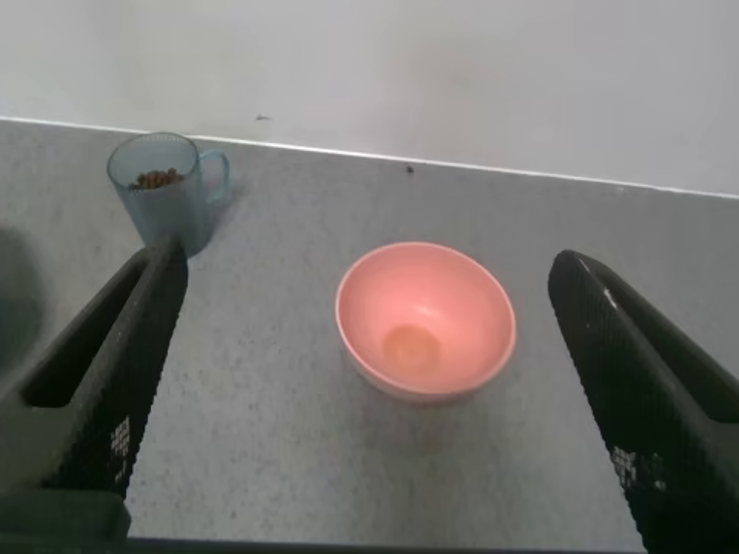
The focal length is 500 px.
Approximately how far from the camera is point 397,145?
633 millimetres

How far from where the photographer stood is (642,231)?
0.60m

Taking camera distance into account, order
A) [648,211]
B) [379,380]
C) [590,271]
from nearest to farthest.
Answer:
[590,271] < [379,380] < [648,211]

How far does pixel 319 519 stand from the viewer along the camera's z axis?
0.37m

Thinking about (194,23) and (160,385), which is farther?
(194,23)

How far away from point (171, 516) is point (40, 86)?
1.826ft

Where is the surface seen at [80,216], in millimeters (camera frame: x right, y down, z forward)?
(-331, -70, 545)

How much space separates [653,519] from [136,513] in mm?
381

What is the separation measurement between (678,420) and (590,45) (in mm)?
542

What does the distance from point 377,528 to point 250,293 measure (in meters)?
0.25

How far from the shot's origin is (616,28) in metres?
0.51

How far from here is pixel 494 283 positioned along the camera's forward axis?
0.44 metres

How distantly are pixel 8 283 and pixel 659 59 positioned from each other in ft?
2.31

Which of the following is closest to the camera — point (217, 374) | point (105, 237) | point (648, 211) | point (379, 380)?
point (379, 380)

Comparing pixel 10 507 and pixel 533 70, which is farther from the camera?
pixel 533 70

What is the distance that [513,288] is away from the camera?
532mm

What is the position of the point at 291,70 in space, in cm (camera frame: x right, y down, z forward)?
(-8.9, -23.6, 56.5)

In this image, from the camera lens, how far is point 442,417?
0.44m

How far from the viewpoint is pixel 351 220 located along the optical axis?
575 mm

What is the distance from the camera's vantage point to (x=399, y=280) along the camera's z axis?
1.560ft

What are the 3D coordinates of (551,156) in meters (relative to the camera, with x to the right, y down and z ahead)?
(0.220, -0.147, 0.630)

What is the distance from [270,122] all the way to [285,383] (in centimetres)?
34.4
